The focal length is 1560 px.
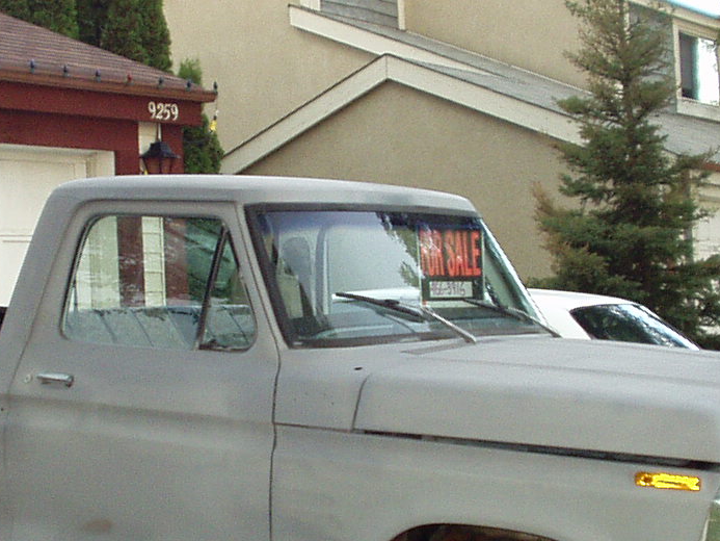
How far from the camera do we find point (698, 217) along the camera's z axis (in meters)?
14.9

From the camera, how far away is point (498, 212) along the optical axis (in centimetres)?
1851

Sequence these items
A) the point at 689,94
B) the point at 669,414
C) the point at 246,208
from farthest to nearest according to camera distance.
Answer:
the point at 689,94
the point at 246,208
the point at 669,414

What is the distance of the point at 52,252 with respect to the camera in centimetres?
617

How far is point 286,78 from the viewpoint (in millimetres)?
23783

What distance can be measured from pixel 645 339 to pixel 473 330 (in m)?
5.76

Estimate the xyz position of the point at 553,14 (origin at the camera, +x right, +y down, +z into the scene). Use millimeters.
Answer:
(2963, -3931, 24402)

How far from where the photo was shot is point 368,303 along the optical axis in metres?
5.86

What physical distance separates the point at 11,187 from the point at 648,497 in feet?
24.8

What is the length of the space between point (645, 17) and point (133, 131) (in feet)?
19.3

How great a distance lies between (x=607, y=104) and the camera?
14732mm

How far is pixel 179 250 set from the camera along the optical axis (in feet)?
19.3

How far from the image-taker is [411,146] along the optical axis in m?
19.2

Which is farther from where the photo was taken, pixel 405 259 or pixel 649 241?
pixel 649 241

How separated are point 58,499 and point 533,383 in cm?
193

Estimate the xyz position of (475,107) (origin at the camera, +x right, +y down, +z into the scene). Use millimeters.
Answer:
(1347, -1903, 18506)

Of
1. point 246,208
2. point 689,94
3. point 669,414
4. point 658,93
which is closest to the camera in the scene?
point 669,414

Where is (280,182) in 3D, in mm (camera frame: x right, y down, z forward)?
(-306, -334, 5958)

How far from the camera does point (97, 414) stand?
580cm

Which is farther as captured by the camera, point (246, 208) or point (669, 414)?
point (246, 208)

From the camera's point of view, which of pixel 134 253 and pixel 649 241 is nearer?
pixel 134 253

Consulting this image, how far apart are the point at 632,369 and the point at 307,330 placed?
1157mm

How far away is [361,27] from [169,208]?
1730cm
